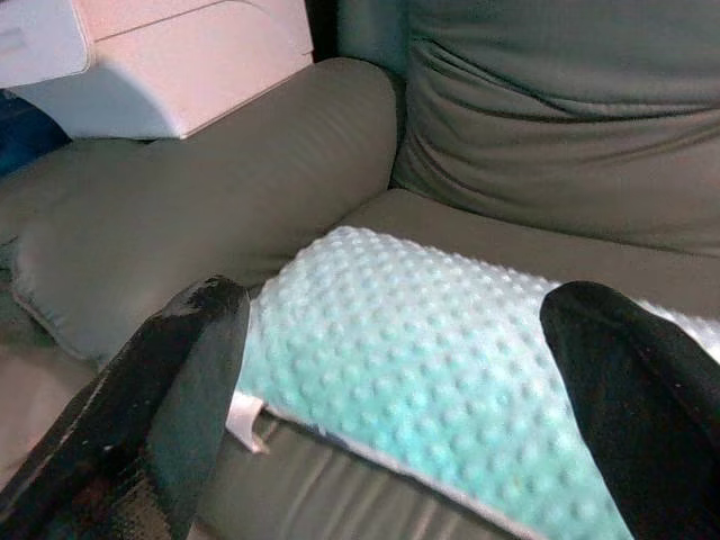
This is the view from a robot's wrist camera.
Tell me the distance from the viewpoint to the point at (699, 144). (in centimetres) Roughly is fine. Roughly 52 centimetres from the viewpoint.
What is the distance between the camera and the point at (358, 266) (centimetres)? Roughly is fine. I'd estimate 44 centimetres.
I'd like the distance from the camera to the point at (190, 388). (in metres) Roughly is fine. Maybe 0.07 metres.
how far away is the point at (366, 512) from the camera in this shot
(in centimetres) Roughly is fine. 36 centimetres or so.
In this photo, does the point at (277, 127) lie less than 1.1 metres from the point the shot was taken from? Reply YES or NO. YES
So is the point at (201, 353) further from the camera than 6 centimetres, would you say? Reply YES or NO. YES
